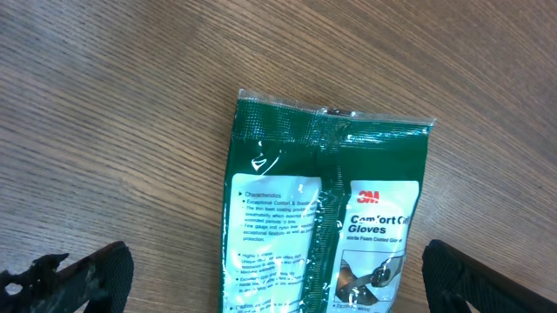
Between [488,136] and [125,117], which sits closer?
[125,117]

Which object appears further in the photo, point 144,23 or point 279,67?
point 279,67

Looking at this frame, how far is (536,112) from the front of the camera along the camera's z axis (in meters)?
0.22

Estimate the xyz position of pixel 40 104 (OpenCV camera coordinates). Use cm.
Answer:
(-11.4, -2.5, 13.3)

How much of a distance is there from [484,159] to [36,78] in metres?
0.29

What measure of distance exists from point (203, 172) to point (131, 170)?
3.7cm

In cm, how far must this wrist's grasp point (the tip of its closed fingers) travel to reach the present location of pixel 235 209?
6.4

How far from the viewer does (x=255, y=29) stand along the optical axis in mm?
154

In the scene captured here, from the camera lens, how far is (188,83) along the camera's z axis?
5.89 inches

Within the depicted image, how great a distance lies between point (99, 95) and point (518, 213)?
1.051 ft

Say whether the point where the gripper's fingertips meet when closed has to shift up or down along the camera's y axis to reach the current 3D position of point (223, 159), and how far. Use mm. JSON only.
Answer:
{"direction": "up", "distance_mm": 32}

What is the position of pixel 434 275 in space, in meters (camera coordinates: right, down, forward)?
(0.048, 0.036, 0.087)

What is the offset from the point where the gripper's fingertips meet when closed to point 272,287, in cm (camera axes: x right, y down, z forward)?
(-0.2, 4.5, 7.6)

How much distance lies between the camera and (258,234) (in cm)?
16.0

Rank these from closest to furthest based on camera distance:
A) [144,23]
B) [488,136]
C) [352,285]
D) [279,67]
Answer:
1. [144,23]
2. [279,67]
3. [352,285]
4. [488,136]

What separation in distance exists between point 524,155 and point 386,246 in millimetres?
148

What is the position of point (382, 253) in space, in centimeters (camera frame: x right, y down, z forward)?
(6.9, 6.4, 18.7)

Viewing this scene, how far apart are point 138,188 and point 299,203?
0.293 feet

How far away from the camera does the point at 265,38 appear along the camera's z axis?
15.6cm

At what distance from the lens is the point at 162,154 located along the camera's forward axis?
152 millimetres

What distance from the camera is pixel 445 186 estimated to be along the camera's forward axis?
0.692 feet

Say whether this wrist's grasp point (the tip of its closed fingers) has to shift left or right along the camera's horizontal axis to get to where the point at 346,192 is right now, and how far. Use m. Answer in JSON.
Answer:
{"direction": "right", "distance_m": 0.042}

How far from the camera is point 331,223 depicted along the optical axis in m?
0.17

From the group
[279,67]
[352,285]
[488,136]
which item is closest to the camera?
[279,67]

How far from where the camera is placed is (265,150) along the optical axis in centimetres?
15.6

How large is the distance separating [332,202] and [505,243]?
0.18 metres

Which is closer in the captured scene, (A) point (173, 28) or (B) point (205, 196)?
(A) point (173, 28)
